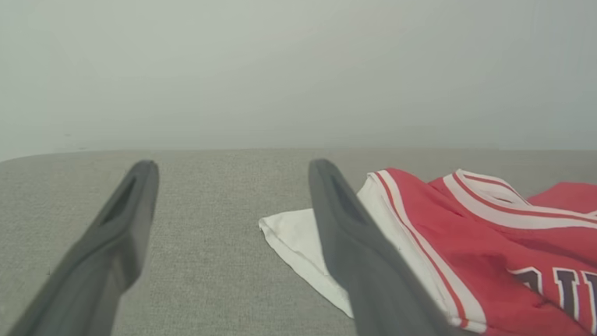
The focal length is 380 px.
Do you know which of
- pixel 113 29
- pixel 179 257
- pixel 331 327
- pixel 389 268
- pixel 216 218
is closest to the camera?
pixel 389 268

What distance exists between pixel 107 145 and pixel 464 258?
626 mm

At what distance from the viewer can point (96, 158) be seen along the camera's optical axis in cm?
46.2

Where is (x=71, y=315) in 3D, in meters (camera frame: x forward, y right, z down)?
(0.059, -0.038, 0.025)

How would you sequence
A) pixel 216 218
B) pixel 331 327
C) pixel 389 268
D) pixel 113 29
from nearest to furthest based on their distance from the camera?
pixel 389 268
pixel 331 327
pixel 216 218
pixel 113 29

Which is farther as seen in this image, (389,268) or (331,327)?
(331,327)

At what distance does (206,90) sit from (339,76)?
22.6cm

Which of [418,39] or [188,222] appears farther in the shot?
[418,39]

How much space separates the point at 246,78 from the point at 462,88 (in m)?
0.363

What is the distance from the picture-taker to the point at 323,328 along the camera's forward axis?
254 mm

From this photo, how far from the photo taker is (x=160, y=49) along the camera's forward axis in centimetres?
59.7

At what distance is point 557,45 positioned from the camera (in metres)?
0.646

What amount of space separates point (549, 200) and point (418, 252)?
0.518 ft

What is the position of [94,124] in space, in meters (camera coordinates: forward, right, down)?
(0.657, -0.377, -0.080)

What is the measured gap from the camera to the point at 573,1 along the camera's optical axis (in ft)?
2.010

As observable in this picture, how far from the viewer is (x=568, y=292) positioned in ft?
0.824

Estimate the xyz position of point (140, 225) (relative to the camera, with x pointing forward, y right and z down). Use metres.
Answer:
(0.083, -0.036, 0.013)

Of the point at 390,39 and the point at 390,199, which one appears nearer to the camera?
the point at 390,199

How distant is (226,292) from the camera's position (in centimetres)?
27.3

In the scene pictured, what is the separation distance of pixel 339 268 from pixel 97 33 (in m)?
0.641

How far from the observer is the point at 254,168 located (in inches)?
17.26

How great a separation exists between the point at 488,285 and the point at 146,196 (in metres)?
0.248

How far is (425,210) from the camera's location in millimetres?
336
